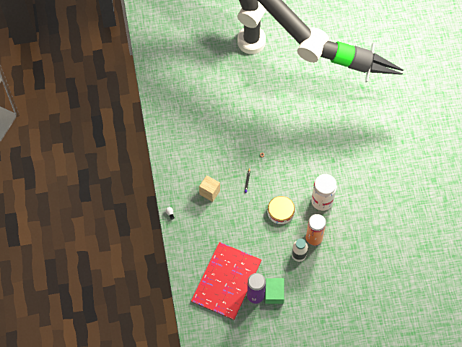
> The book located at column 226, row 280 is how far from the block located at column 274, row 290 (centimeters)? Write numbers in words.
Fifteen centimetres
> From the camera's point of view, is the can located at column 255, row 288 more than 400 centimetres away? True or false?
False
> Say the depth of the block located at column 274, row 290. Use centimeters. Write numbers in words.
Three hundred twenty-five centimetres
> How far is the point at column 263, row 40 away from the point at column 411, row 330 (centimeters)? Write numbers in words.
One hundred eight centimetres
